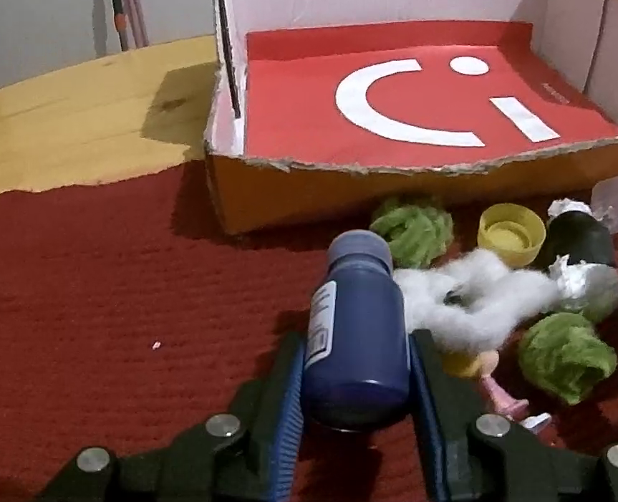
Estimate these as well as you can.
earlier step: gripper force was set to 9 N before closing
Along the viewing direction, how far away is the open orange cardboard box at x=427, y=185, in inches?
Maybe 6.7 inches.
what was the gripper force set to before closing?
9 N
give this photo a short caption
gripper with a blue bottle in front of an open box
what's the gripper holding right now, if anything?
a dark blue bottle
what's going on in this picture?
a gripper has a dark blue bottle between its jaws over a red cloth, with an open cardboard box behind it and a pile of small items like green and white fluffy bits and a yellow cap to the right.
